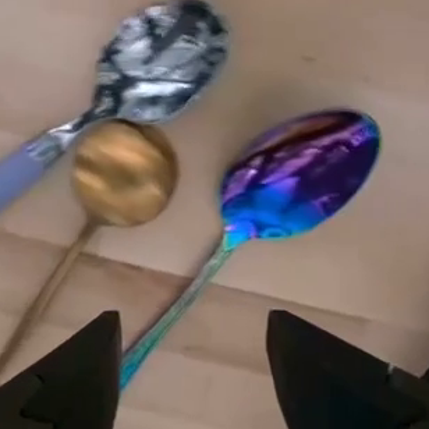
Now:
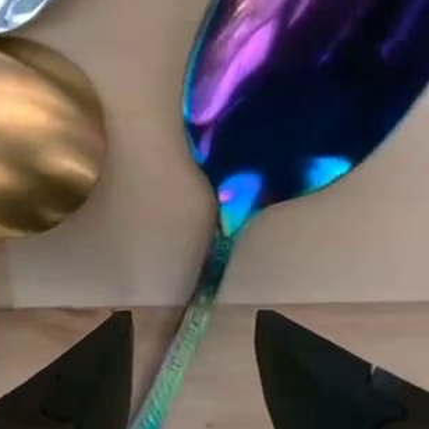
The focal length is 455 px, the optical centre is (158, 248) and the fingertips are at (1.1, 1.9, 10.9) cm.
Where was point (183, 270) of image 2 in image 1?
[195, 260]
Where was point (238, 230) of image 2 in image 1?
[234, 248]
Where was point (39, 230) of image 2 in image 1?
[132, 224]
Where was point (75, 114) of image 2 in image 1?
[166, 168]
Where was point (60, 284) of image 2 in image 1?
[127, 251]
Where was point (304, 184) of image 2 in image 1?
[273, 234]
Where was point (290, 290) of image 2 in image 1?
[249, 283]
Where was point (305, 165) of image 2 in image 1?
[276, 225]
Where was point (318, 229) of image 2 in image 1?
[273, 257]
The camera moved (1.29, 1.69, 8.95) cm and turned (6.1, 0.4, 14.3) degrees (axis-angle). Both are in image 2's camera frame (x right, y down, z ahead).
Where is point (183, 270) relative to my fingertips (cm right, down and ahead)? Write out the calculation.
Match in image 1: (195, 260)
Lens distortion: small
Corrected for the turn = (195, 260) rotated by (-6.1, -0.4, -14.3) degrees = (200, 299)
Disparity in y = 299 − 270 = 29 px
Pixels from centre = 299 − 248 = 51 px
Depth = (focal length × move down − pixels from centre × move ahead) ÷ disparity = (455 × 1.69 − 51 × 8.95) ÷ 29 = (768.95 − 456.45) ÷ 29 = 312.5 ÷ 29 = 10.8 cm
Right of the camera = (x − centre x) × depth ÷ focal length = (183 − 158) × 10.8 ÷ 455 = 0.6 cm
Down from the camera = (y − centre y) × depth ÷ focal length = (270 − 248) × 10.8 ÷ 455 = 0.5 cm
From the fingertips = (right, down, depth) − fingertips = (0.6, 0.5, 10.8) − (1.1, 1.9, 10.9) = (-0.5, -1.4, -0.1) cm
Between the fingers? maybe
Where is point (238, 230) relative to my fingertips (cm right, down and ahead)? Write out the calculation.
Match in image 1: (234, 248)
Lens distortion: small
Corrected for the turn = (234, 248) rotated by (-6.1, -0.4, -14.3) degrees = (235, 278)
Disparity in y = 278 − 230 = 48 px
Pixels from centre = 278 − 248 = 30 px
Depth = (focal length × move down − pixels from centre × move ahead) ÷ disparity = (455 × 1.69 − 30 × 8.95) ÷ 48 = (768.95 − 268.5) ÷ 48 = 500.45 ÷ 48 = 10.4 cm
Right of the camera = (x − centre x) × depth ÷ focal length = (238 − 158) × 10.4 ÷ 455 = 1.8 cm
Down from the camera = (y − centre y) × depth ÷ focal length = (230 − 248) × 10.4 ÷ 455 = -0.4 cm
From the fingertips = (right, down, depth) − fingertips = (1.8, -0.4, 10.4) − (1.1, 1.9, 10.9) = (0.7, -2.3, -0.5) cm
Between the fingers? no
